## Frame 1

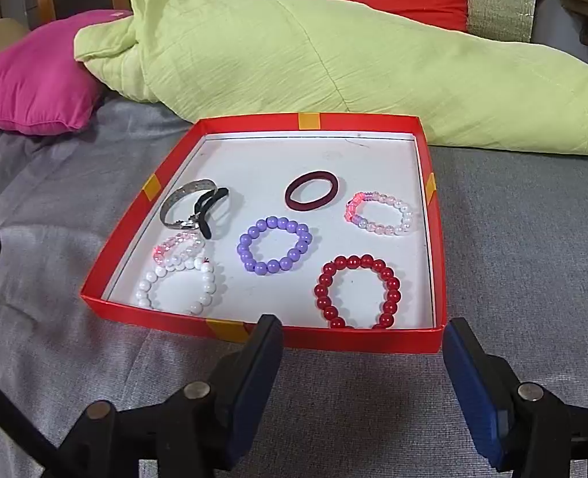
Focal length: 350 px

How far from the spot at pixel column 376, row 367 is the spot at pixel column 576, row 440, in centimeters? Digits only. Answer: 14.9
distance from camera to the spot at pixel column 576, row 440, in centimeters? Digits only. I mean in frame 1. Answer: 5.2
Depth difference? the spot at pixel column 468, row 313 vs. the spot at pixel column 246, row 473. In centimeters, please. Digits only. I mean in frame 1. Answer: 5.1
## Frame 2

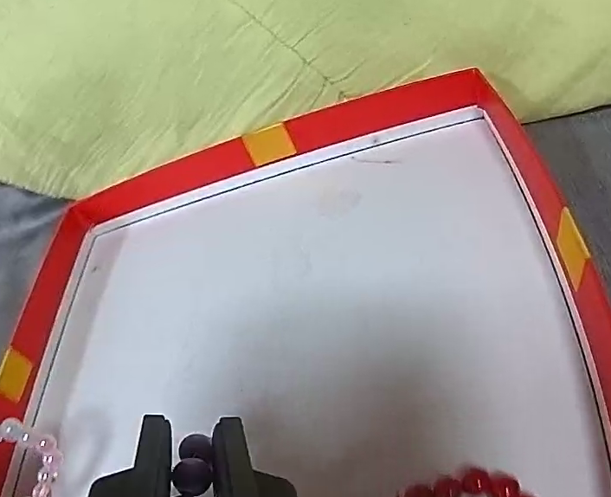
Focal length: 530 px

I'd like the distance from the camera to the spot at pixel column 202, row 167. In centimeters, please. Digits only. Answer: 30.3
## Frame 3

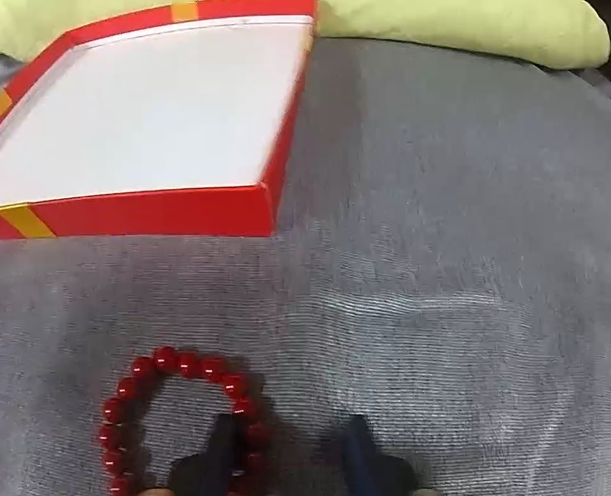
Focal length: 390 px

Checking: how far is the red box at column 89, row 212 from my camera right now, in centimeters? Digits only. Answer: 15.6
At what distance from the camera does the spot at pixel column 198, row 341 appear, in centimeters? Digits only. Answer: 13.6
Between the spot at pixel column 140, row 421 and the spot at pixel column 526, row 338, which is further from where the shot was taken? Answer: spot at pixel column 526, row 338
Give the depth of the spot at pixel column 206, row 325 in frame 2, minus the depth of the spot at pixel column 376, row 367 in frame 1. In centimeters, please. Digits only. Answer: 4.4
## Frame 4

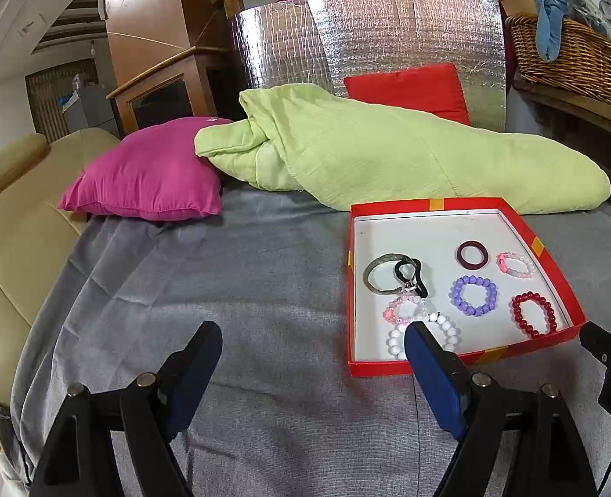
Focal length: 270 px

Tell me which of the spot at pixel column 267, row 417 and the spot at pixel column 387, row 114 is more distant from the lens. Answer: spot at pixel column 387, row 114
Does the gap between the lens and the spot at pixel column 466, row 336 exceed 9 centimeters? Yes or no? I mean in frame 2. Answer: yes
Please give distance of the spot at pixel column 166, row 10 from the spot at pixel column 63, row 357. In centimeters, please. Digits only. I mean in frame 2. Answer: 21.1
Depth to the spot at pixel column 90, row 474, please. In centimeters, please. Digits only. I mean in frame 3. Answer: 10.2
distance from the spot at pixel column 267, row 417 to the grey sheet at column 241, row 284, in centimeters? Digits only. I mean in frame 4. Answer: 19.4
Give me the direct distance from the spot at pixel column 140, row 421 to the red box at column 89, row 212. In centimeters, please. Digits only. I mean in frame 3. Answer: 9.5
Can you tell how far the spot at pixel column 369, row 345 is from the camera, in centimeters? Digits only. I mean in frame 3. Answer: 13.5
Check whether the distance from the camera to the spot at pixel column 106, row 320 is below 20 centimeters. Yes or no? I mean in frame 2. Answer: no
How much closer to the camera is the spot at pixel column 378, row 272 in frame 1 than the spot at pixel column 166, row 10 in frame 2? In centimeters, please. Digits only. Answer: 4.5
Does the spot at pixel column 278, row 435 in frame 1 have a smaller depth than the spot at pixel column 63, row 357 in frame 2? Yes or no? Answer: yes
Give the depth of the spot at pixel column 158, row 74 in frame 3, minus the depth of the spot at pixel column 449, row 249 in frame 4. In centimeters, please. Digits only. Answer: -5.7
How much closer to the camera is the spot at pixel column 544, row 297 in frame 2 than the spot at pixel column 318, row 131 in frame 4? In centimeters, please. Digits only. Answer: 22.6
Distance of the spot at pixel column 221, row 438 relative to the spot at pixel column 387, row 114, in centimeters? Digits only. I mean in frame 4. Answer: 50.4
